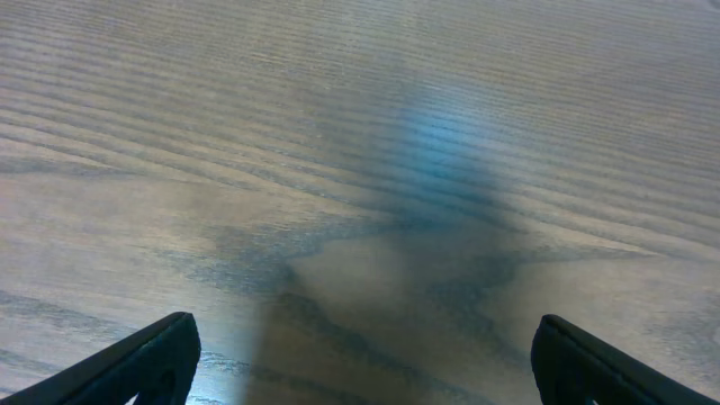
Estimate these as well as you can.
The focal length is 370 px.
Q: Tell me the distance from the camera to the point at [196, 360]. Roughly is fine.
A: 97 millimeters
Q: Camera-to-point at [285, 335] range? Roughly is fine.
A: 150 millimeters
Q: What is the true 3D distance from the point at [285, 335] to the point at [196, 360]? Roughly is fine.
A: 56 millimeters
